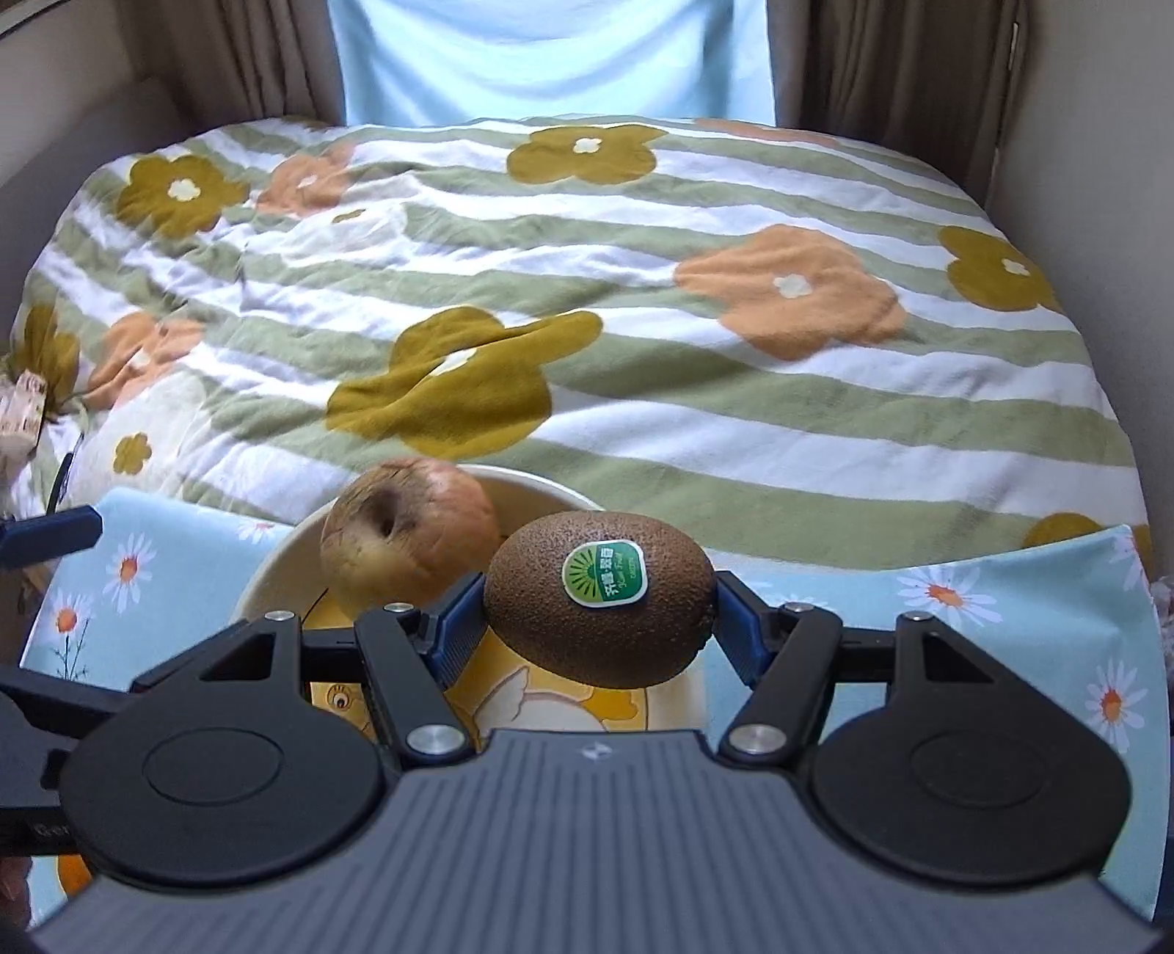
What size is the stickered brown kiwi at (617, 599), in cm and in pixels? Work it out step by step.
True size ≈ 5.3 cm
Endpoints: (484, 593), (714, 605)
Size in the image = √((714 − 484)² + (605 − 593)²) = 230 px
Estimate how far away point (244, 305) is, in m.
0.719
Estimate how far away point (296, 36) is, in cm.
93.4
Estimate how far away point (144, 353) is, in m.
0.659
